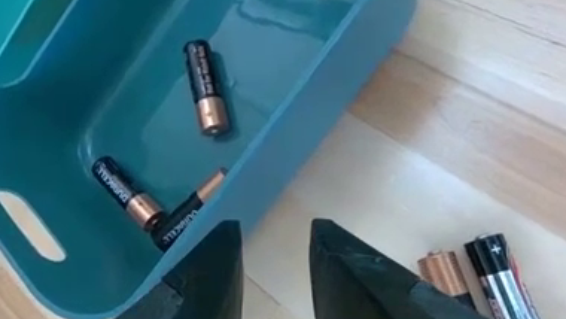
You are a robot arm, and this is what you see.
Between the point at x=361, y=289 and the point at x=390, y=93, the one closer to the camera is the point at x=361, y=289.
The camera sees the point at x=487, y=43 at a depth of 21.2 centimetres.
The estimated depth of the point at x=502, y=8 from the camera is 21.3 centimetres.
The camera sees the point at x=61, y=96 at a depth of 24.4 centimetres.
